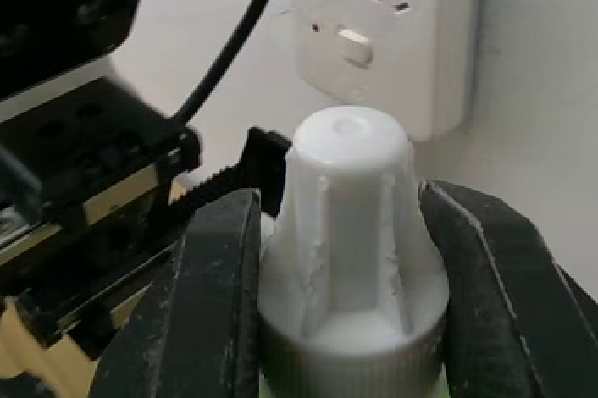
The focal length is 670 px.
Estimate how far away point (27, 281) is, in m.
0.15
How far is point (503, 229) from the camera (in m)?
0.08
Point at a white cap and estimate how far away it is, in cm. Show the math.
Pixel: (351, 271)
Endpoints: (261, 277), (446, 277)
Span in pixels = 446 - 261 = 185 px
Real span: about 2.4 cm
Depth = focal length * real span / span in pixels = 670 * 2.4 / 185 = 8.7 cm
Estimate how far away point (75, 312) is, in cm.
15.4
